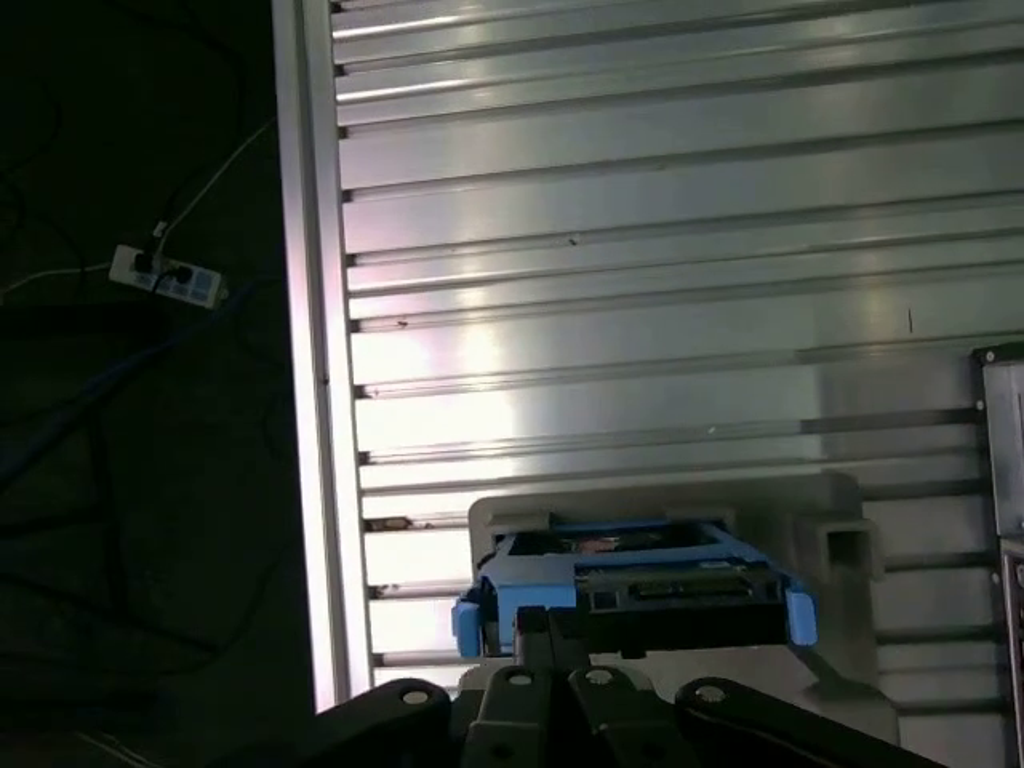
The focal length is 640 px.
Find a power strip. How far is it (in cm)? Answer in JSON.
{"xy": [204, 288], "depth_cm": 125.3}
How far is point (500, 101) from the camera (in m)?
0.379
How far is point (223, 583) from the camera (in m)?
1.247
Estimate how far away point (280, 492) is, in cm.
124.0
